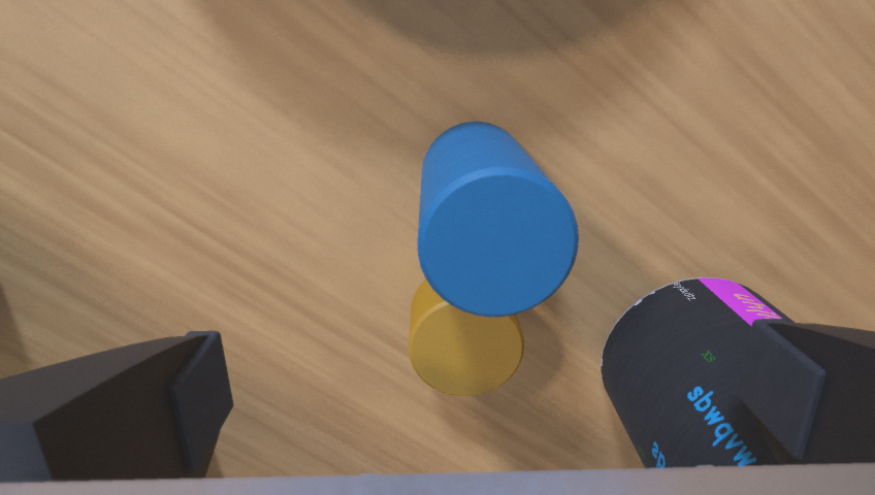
The can at column 687, row 374 lies to the gripper's right.
The remaining forward travel before the fingers are even with the cylinder at column 461, row 345 is 5 centimeters.
Ignoring sideways offset, the can at column 687, row 374 is ahead of the fingertips along the approach axis by 3 centimeters.
The axial distance from the jaws to pixel column 148, row 135 is 8 centimeters.
Before approaching pixel column 831, row 210, the arm must first move 13 centimeters right and 1 centimeter up.
The gripper's remaining advance to be level with pixel column 831, row 210 is 8 centimeters.
